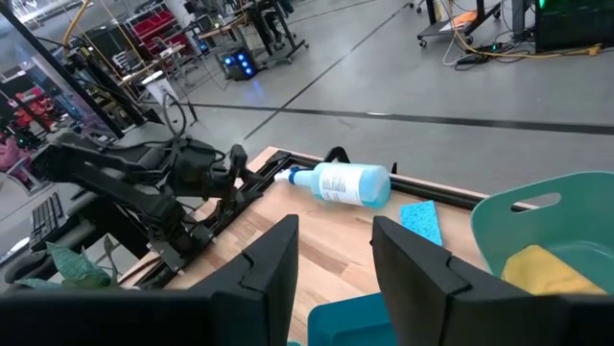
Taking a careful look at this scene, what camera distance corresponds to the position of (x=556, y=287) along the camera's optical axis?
397 mm

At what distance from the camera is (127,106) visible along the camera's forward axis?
4.742 feet

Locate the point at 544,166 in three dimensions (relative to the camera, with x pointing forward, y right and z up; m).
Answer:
(1.613, 1.236, 0.041)

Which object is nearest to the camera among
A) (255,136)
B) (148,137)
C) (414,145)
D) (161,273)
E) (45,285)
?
(45,285)

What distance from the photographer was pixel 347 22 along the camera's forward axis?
5435 mm

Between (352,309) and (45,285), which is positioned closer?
(352,309)

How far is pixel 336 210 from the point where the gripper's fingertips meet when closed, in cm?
59.9

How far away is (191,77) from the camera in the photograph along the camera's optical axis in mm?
6436

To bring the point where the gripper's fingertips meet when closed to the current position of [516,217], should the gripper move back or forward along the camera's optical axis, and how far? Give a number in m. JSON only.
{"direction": "forward", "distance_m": 0.321}

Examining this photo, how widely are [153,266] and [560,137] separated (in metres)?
2.070

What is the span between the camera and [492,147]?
1.873m

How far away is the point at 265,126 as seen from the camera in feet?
11.600

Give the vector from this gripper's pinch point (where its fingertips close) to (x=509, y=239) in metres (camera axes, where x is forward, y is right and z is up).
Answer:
(0.333, 0.278, -0.074)

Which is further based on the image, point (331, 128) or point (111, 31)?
point (111, 31)

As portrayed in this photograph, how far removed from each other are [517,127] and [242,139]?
2.586m

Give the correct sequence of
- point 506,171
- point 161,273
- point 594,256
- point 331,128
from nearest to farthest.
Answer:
point 594,256
point 161,273
point 506,171
point 331,128

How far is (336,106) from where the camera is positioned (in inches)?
125.40

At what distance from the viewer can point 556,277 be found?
405 millimetres

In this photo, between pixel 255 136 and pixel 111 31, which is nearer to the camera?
pixel 255 136

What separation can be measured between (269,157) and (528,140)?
5.320ft

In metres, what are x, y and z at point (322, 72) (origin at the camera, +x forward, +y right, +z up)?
(4.103, 0.201, 1.339)

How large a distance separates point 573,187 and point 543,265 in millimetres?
112

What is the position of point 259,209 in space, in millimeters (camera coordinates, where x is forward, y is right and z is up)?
(825, -127, -91)

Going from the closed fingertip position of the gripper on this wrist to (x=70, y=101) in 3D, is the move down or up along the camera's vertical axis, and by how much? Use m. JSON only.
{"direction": "up", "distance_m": 0.239}

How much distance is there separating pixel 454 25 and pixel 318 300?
3.363 meters

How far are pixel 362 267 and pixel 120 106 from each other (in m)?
1.407

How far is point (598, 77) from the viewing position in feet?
6.466
